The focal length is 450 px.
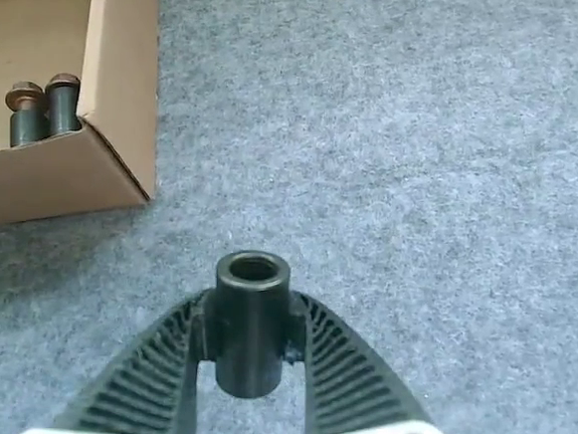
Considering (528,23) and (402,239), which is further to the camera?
(528,23)

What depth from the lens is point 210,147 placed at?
0.230 metres

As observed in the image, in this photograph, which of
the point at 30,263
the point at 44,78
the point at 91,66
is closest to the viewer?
the point at 91,66

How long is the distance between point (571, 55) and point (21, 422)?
0.310m

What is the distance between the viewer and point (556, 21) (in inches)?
9.77

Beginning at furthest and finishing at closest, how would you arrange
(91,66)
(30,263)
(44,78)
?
(44,78) > (30,263) > (91,66)

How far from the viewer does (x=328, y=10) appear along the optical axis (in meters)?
0.266

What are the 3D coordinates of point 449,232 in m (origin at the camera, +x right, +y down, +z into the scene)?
(0.070, 0.007, 0.198)

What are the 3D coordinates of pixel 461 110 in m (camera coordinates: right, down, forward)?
(0.086, -0.053, 0.226)

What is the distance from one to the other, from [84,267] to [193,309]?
0.384 ft

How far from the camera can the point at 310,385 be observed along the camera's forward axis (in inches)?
3.57

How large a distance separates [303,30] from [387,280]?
0.154 m

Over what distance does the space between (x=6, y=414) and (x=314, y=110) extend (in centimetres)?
19.3

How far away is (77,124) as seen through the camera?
21.6 cm

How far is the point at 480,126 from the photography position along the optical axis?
22.2 centimetres

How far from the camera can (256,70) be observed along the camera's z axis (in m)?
0.250

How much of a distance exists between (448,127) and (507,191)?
4.2 centimetres

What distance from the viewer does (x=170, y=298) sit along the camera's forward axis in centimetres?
19.7

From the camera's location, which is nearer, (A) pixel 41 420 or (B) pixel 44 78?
(A) pixel 41 420

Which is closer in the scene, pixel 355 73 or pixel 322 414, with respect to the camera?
pixel 322 414

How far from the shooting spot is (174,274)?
0.201 meters

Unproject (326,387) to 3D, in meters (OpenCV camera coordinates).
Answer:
(0.008, 0.034, 0.090)

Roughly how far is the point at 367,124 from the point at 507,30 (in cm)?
10.0
